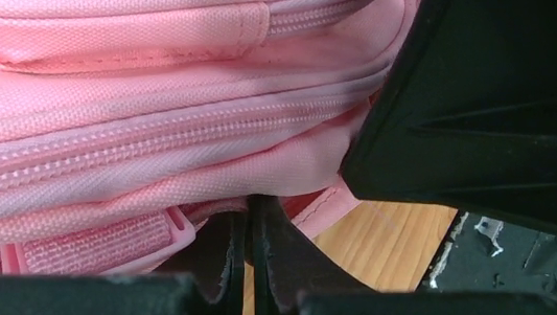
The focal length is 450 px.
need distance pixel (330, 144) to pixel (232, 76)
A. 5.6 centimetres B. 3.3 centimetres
B. 3.3 centimetres
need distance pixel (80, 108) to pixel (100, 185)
1.6 centimetres
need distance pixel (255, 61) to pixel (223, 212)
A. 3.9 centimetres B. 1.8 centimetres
A. 3.9 centimetres
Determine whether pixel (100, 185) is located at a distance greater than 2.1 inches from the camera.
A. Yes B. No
A. Yes
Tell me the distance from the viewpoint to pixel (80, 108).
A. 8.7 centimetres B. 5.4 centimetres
A. 8.7 centimetres
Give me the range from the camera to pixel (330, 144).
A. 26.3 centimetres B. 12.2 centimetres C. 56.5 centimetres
B. 12.2 centimetres
